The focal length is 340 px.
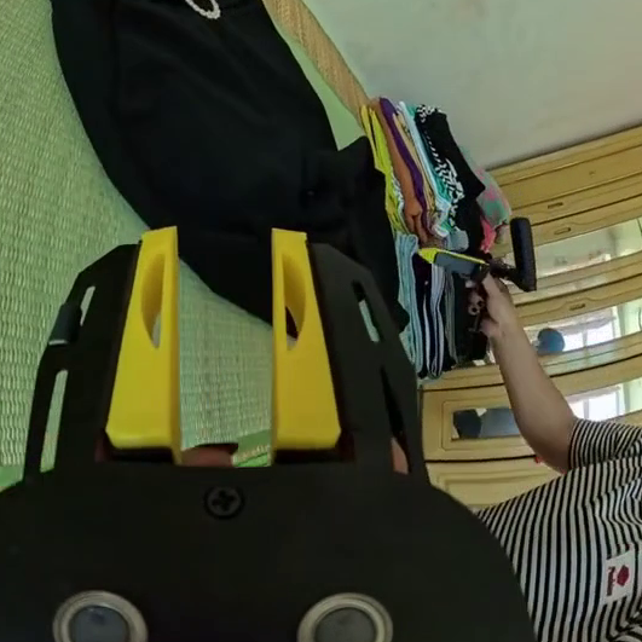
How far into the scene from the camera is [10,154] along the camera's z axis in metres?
0.133

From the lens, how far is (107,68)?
18.0cm

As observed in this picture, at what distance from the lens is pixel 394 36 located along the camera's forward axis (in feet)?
2.793

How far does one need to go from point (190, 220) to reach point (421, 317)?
0.832 m

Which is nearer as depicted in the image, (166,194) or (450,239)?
(166,194)

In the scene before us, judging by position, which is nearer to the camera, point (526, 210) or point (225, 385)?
point (225, 385)

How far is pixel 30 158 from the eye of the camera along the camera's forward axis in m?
0.147

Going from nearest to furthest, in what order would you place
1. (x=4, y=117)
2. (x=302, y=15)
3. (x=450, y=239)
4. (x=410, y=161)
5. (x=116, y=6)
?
(x=4, y=117), (x=116, y=6), (x=302, y=15), (x=410, y=161), (x=450, y=239)

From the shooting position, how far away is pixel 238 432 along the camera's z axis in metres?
0.319

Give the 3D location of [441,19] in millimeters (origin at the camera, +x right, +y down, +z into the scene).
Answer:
(461, -883, 782)

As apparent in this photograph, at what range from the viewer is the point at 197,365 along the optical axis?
277 mm

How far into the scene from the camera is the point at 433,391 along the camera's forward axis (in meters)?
1.899

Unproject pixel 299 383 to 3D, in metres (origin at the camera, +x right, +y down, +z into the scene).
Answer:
(-0.005, 0.014, 0.078)

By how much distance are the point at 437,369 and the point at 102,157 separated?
3.099 ft

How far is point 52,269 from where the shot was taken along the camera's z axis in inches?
6.62

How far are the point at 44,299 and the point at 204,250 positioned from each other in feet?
0.483

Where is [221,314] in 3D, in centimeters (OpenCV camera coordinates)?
(-9.3, -0.4, 31.4)

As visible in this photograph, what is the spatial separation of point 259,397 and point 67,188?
0.270 metres

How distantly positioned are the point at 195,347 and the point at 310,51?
76.7cm

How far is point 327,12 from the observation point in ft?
2.400

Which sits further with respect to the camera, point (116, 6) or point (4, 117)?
point (116, 6)

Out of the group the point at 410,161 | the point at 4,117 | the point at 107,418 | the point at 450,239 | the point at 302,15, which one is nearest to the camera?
the point at 107,418

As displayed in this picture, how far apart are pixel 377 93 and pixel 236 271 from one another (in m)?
1.190
